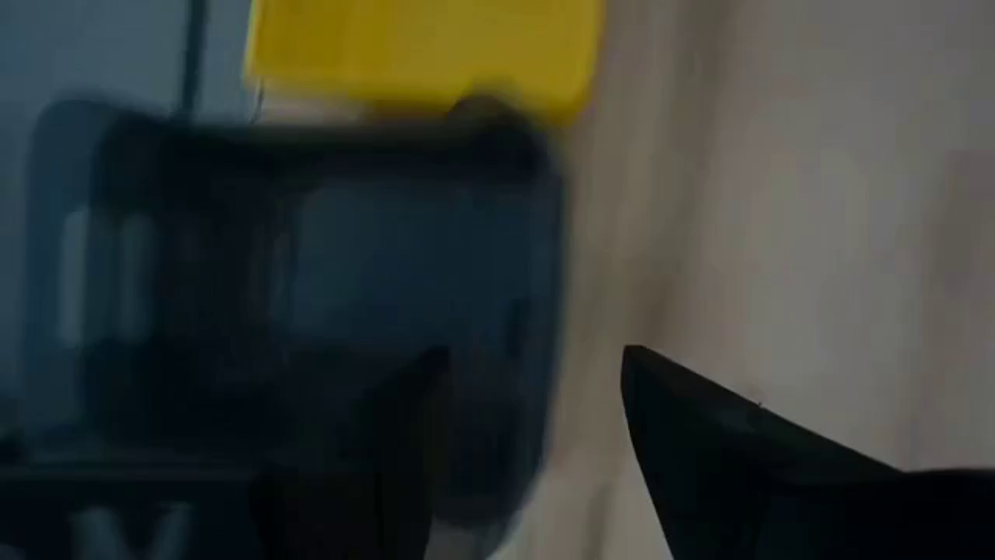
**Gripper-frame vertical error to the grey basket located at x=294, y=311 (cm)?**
down: 6.3 cm

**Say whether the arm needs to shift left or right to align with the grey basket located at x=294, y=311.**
left

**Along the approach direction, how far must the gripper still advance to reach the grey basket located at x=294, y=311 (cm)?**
18.2 cm

